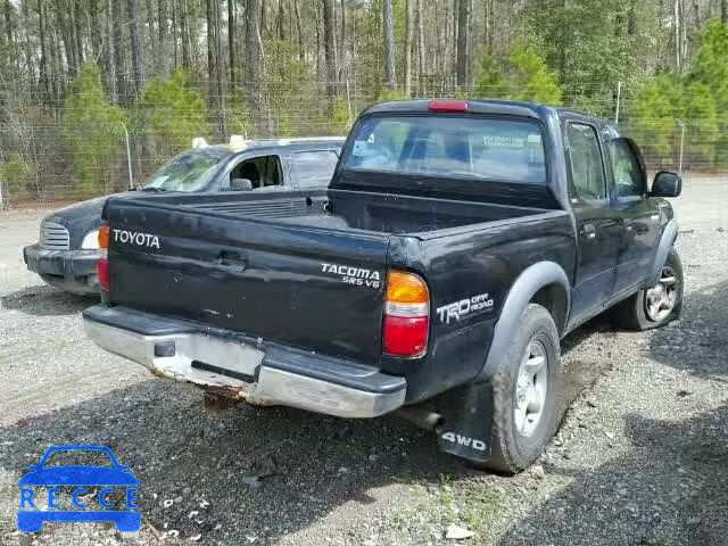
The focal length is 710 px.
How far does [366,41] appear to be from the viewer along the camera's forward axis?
4222 cm

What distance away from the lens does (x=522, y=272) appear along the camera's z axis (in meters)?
3.79

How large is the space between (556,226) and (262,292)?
1848 millimetres

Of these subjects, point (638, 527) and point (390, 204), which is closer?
point (638, 527)

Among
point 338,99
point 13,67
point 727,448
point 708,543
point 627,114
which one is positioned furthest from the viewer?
point 13,67

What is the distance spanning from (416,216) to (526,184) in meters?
0.78

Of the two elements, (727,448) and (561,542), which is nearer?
(561,542)

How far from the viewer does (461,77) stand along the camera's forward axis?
28344mm

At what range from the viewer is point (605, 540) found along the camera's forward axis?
3336mm

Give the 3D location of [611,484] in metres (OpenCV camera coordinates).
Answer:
(1.33, 1.14, 3.84)

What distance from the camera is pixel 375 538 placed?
336 cm

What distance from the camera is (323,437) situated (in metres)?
4.38

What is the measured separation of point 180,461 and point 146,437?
0.42 metres

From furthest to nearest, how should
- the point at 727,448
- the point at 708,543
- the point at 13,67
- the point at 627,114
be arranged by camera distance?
the point at 13,67, the point at 627,114, the point at 727,448, the point at 708,543

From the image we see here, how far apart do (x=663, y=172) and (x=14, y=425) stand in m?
5.29

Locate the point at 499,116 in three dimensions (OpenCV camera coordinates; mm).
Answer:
(902, -1038, 4738)

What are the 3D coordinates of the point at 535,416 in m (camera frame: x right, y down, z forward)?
(0.97, 0.82, 4.06)

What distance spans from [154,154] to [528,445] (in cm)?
1478

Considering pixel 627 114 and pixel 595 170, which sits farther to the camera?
pixel 627 114

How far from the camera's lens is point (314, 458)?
162 inches

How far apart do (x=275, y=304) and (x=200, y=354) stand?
1.70 feet

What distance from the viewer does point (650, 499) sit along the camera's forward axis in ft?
12.1

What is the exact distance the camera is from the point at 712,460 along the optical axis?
4.09 meters
